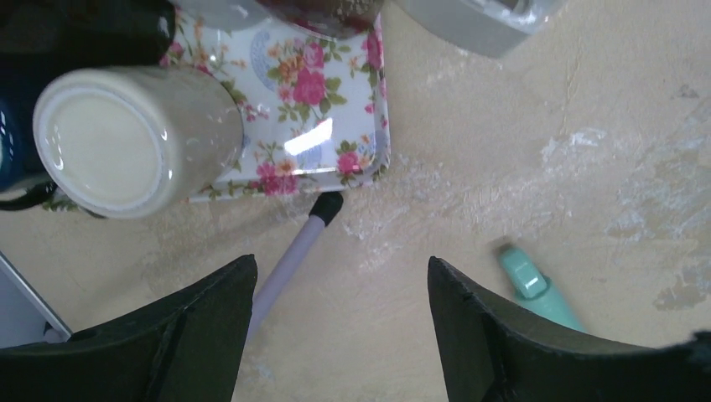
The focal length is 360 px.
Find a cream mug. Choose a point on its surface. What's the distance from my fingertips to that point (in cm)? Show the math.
Where the fingertips would meet: at (341, 263), depth ≈ 14.8 cm
Cream mug: at (137, 126), depth ≈ 18.6 cm
Ahead = object depth - fingertip depth = 18.6 - 14.8 = 3.8 cm
Right of the fingertips ≈ -10.9 cm
Down from the fingertips ≈ -6.5 cm
Straight-line distance = √(ahead² + right² + down²) = √(3.8² + (-10.9)² + (-6.5)²) = 13.2 cm
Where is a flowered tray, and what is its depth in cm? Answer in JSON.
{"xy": [302, 79], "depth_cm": 25.4}
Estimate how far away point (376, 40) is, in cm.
23.1
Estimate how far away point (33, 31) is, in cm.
16.8
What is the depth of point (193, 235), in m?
0.307
